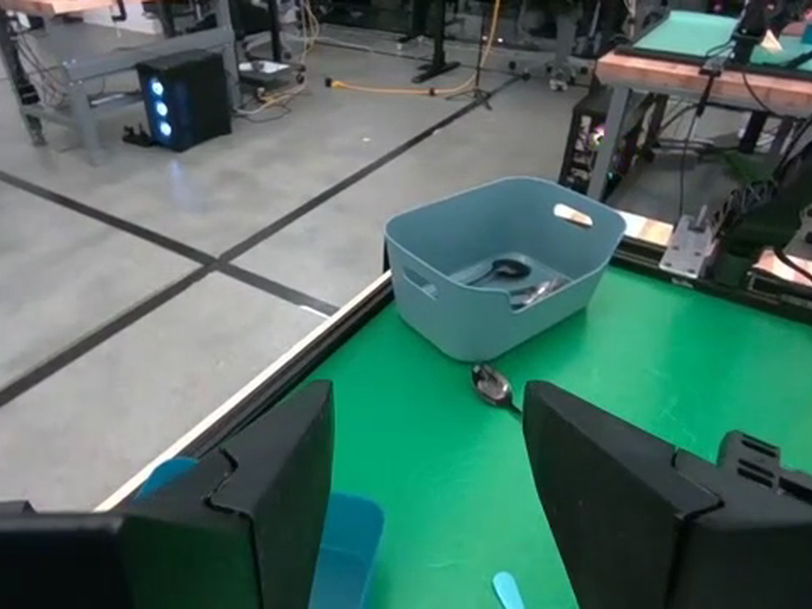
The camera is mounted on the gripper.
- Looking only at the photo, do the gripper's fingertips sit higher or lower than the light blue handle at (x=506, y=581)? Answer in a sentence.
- In the photo, the gripper's fingertips appear higher than the light blue handle at (x=506, y=581).
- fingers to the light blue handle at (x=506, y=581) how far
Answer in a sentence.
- It measures 37.4 centimetres.
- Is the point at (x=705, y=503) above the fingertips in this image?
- No.
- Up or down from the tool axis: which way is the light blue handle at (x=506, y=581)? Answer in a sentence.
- Move down.
